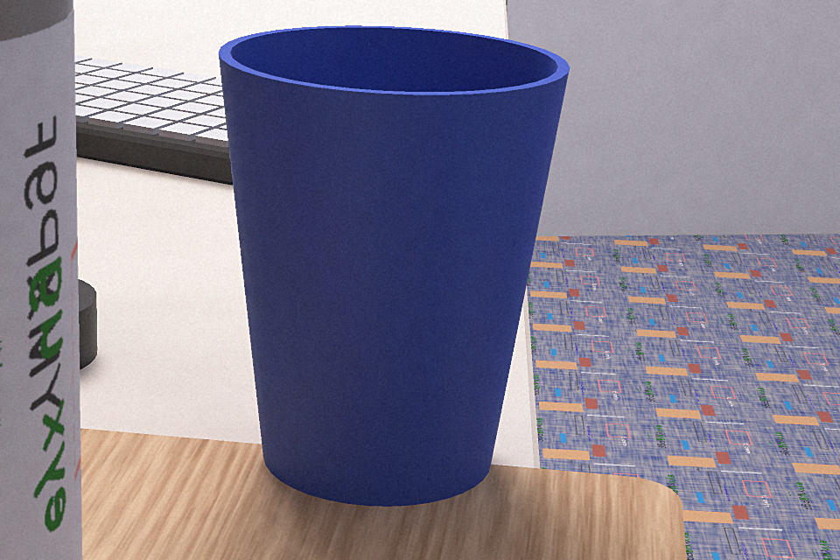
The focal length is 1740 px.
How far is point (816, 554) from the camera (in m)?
2.523
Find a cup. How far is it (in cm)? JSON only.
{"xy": [386, 246], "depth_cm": 42.0}
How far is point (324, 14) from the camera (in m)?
1.168
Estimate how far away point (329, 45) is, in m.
0.483
